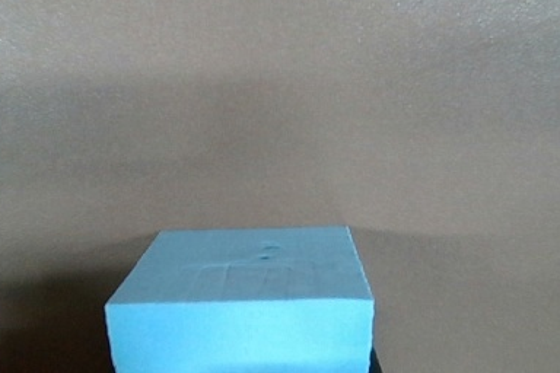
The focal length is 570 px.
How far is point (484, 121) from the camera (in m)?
0.174
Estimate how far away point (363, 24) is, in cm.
16.9
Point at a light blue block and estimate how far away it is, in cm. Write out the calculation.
Location: (241, 327)
Edges: (117, 371), (368, 371)
Size in pixels = 368 − 117 = 251 px
Real size ≈ 5.9 cm
Distance = focal length × real size / size in pixels = 570 × 5.9 / 251 = 13.4 cm
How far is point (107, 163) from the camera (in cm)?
18.0
